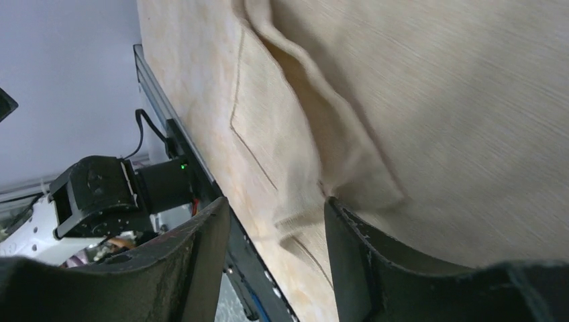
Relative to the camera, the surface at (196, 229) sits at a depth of 97 millimetres.
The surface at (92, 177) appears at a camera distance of 308 millimetres.
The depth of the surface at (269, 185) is 226 millimetres.
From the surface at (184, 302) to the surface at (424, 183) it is 94 millimetres.
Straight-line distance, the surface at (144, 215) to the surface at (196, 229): 274 millimetres.
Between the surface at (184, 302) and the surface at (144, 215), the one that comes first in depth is the surface at (184, 302).
